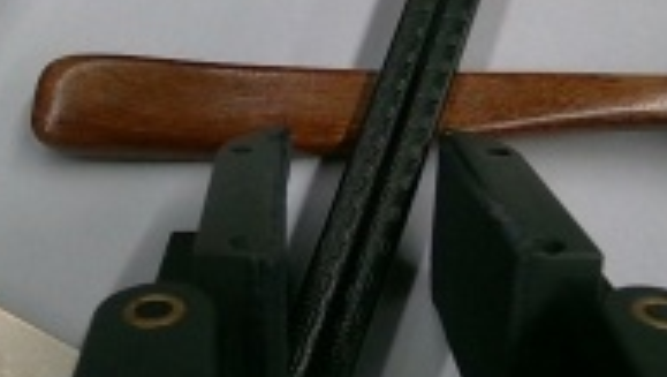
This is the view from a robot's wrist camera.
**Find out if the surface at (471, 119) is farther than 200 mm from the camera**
no

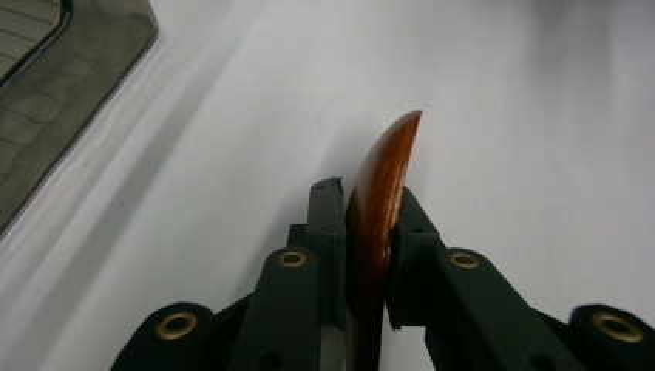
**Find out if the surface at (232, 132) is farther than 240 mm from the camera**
no

